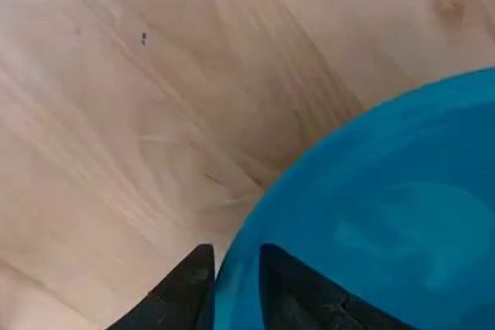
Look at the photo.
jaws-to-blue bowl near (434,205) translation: Right by 6.4 cm, up by 0.8 cm, forward by 2.4 cm
